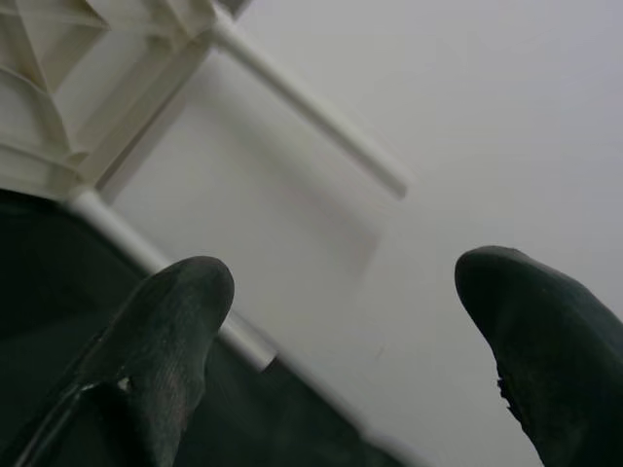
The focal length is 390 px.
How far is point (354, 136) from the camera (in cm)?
58.0
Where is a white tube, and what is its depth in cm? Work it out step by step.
Pixel: (384, 165)
Opposite edges: (214, 22), (408, 188)
Size in the image = sqrt((408 - 214)^2 + (188 - 22)^2) = 255 px
Actual size ≈ 36.4 cm
Depth = focal length * actual size / size in the image = 390 * 36.4 / 255 = 55.7 cm
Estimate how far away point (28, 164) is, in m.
0.453
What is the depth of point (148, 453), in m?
0.062
